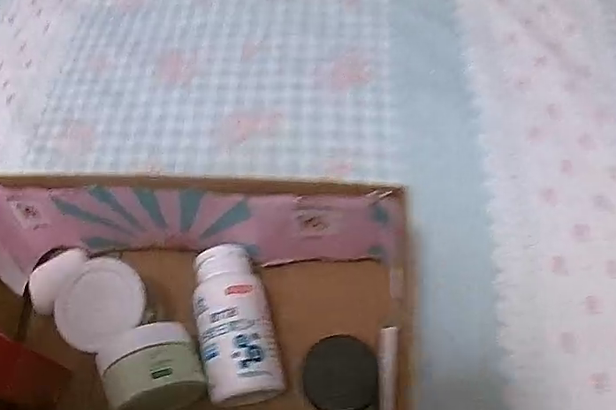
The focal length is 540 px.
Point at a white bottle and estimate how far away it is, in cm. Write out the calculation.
Pixel: (235, 335)
Edges: (218, 245), (250, 402)
Size in the image = sqrt((250 - 218)**2 + (402 - 245)**2) = 160 px
Actual size ~ 10.1 cm
Distance = focal length * actual size / size in the image = 540 * 10.1 / 160 = 34.1 cm
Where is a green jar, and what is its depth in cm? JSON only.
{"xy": [151, 366], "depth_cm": 30.2}
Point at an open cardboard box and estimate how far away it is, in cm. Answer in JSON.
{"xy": [398, 335], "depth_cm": 27.2}
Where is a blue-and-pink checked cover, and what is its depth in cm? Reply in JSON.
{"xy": [305, 62], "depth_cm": 43.9}
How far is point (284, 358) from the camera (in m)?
0.344
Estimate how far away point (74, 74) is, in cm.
46.3
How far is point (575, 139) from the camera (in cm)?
39.0
